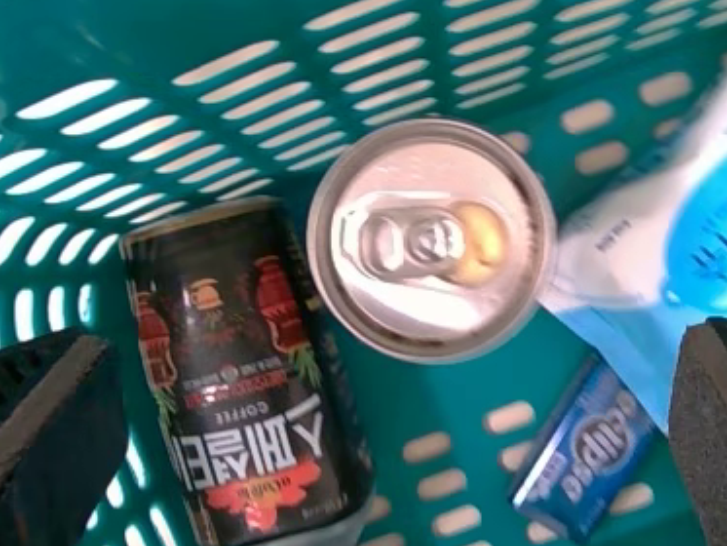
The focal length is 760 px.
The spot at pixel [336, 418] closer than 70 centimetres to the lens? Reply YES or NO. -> YES
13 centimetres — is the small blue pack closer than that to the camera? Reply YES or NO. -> NO
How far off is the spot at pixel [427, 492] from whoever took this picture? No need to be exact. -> approx. 33 centimetres
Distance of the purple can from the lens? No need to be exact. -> can't see any purple can
